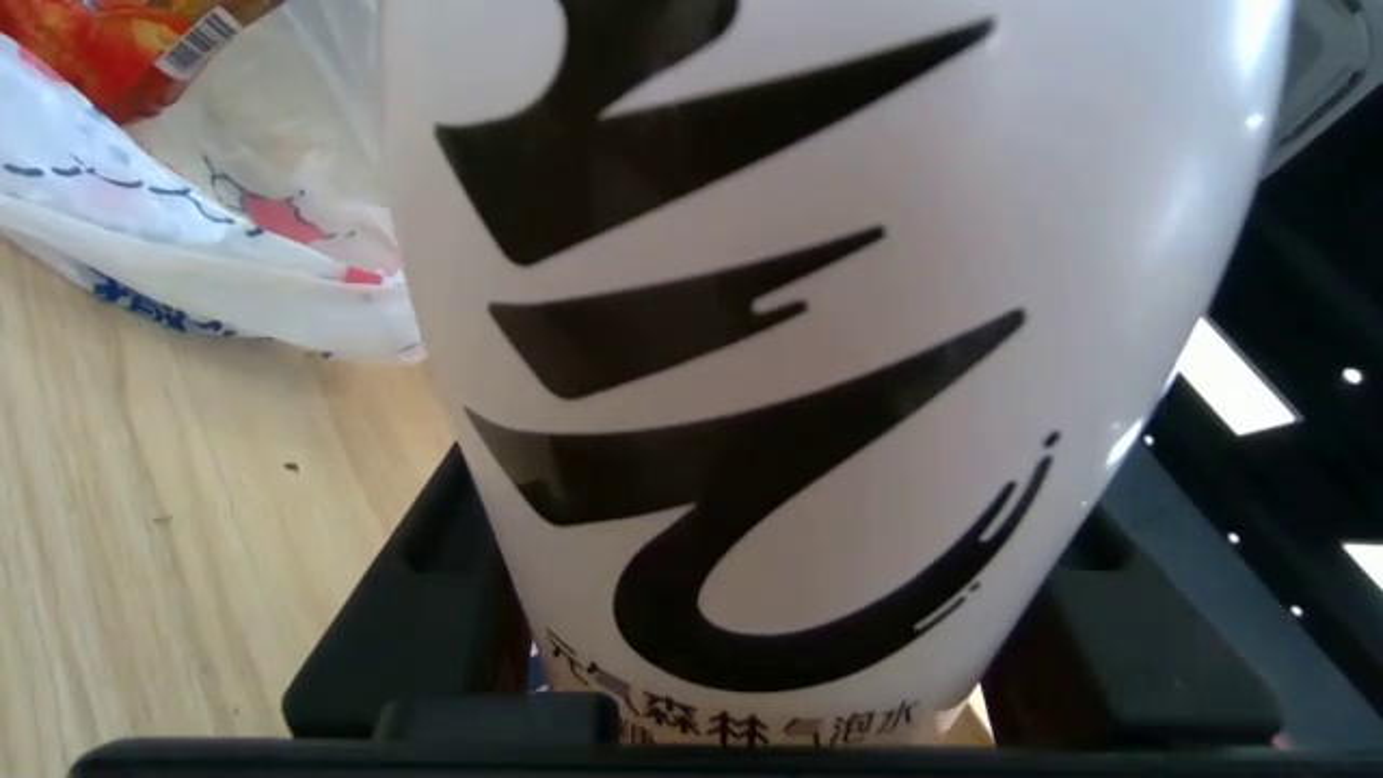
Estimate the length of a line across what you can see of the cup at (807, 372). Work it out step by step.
Real span ≈ 6.5 cm
Opposite edges: (441, 372), (1172, 372)
Apparent span = 1172 - 441 = 731 px
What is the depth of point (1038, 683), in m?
0.077
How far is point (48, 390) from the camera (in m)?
0.180
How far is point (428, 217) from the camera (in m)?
0.056
